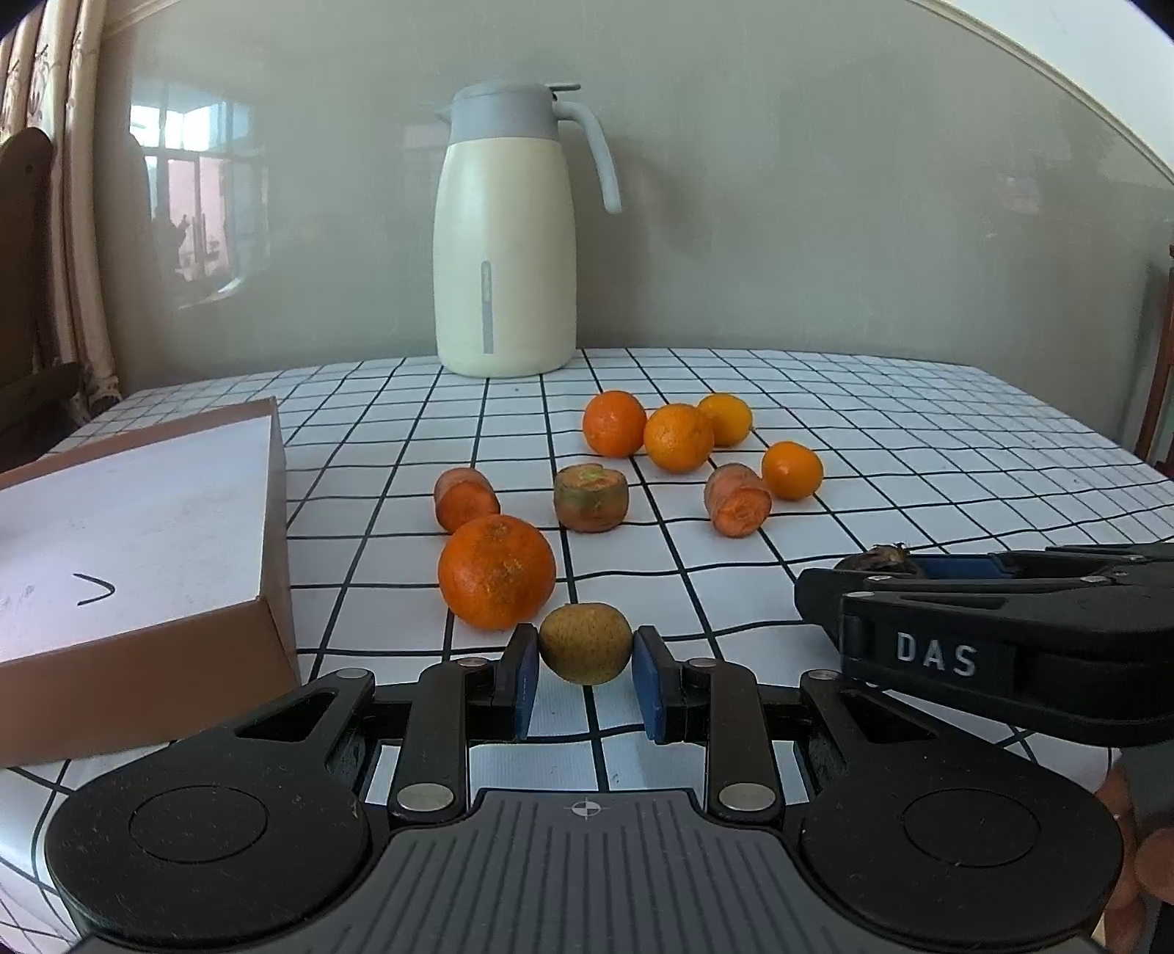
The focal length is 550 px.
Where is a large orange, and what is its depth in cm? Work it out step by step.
Location: (495, 571)
Endpoints: (438, 572), (555, 572)
Apparent span = 555 − 438 = 117 px
Actual span ≈ 4.2 cm
Distance = focal length × actual span ÷ apparent span = 550 × 4.2 ÷ 117 = 19.7 cm
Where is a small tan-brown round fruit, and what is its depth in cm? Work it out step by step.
Location: (585, 641)
Endpoints: (585, 603), (585, 685)
Apparent span = 685 − 603 = 82 px
Actual span ≈ 2.2 cm
Distance = focal length × actual span ÷ apparent span = 550 × 2.2 ÷ 82 = 14.8 cm
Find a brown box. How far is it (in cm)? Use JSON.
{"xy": [193, 581], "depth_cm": 20.6}
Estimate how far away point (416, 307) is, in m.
0.56
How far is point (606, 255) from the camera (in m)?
0.56
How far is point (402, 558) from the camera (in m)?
0.23
